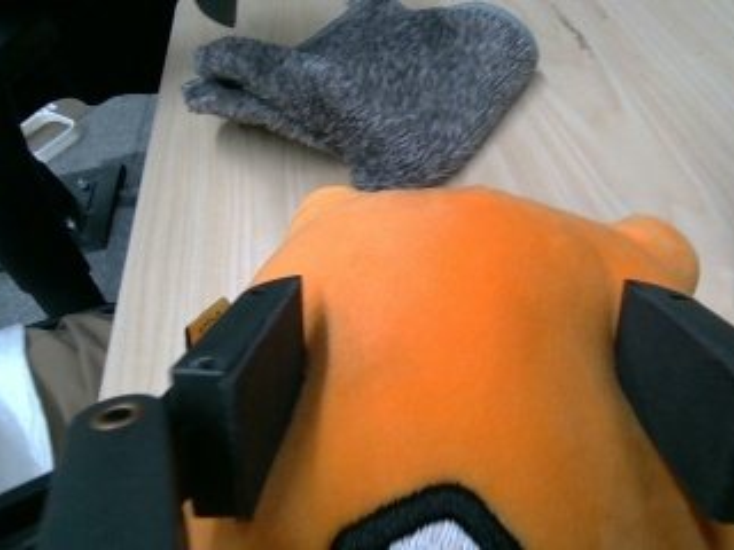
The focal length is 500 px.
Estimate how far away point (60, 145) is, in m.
1.41
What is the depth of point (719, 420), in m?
0.07
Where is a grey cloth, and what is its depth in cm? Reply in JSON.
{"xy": [384, 106], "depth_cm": 22.4}
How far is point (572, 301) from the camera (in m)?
0.09
